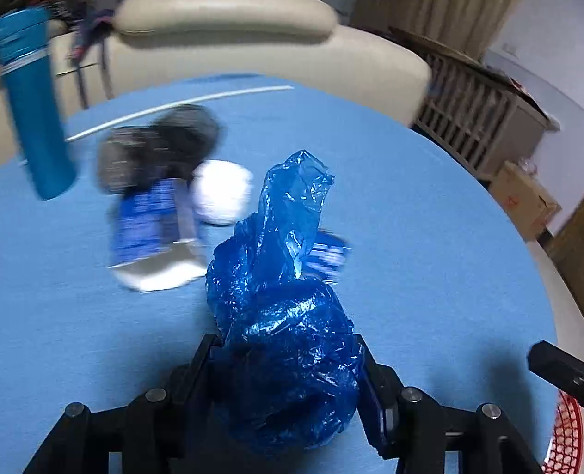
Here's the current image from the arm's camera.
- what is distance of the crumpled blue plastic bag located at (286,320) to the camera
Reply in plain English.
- Estimated at 9.7 cm.
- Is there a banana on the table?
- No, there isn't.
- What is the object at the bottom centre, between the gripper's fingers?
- It is a crumpled, shiny blue plastic bag.
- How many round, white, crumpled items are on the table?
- Just one.
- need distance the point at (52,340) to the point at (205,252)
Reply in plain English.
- The distance is about 14.9 cm.
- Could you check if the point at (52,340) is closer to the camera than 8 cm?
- no
